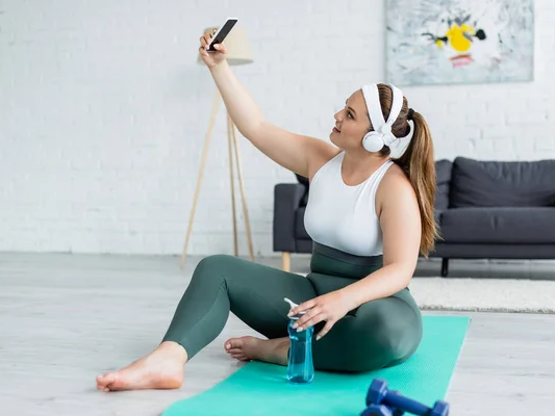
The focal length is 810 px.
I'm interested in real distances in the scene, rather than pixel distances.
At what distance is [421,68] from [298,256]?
1.57 m

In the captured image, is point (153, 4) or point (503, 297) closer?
point (503, 297)

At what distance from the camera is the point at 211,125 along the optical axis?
568 centimetres

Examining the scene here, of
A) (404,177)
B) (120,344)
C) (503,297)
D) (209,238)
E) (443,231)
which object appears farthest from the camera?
(209,238)

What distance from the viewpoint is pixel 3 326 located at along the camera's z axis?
10.3ft

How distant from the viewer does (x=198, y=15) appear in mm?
5885

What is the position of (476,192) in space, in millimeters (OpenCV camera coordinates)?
(1215, -92, 4930)

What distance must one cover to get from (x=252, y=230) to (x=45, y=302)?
7.46ft

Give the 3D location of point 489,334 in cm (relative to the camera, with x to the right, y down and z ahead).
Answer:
(77, 46, 293)

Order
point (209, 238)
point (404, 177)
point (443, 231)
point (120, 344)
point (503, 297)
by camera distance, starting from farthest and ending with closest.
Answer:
point (209, 238) → point (443, 231) → point (503, 297) → point (120, 344) → point (404, 177)

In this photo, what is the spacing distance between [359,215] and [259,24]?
378 cm

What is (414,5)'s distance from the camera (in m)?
5.40

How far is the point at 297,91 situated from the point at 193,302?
3693mm

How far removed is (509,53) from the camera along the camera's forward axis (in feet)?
17.2

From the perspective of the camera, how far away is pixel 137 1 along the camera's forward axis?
603 cm

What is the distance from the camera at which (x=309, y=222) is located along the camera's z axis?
2318 mm

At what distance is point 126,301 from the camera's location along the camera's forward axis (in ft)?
12.3

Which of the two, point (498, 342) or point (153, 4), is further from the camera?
point (153, 4)

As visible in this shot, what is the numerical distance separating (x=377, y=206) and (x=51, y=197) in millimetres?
4569

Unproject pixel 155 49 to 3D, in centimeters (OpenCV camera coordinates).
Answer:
(-90, -117, 599)

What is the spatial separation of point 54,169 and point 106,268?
149 centimetres

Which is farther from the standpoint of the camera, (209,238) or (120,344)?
(209,238)

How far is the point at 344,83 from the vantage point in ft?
18.4
